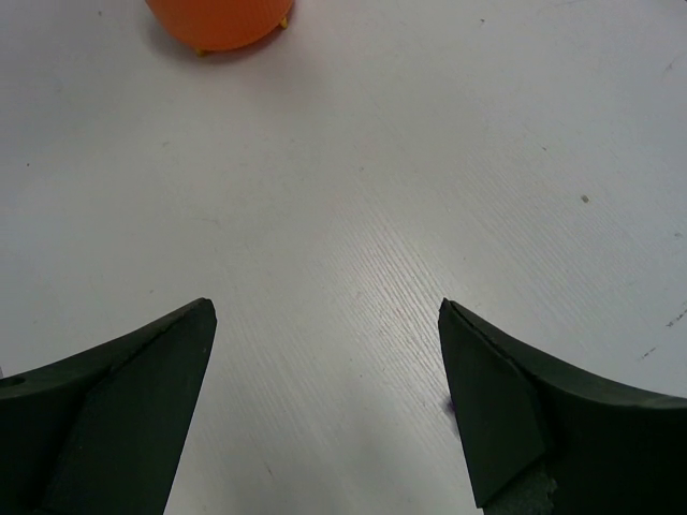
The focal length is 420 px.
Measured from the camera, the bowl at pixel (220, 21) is 0.372 m away.
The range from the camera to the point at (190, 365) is 0.129 m.
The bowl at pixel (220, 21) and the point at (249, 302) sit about 0.252 m from each other.
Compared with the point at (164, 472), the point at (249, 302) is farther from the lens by 0.228 m.
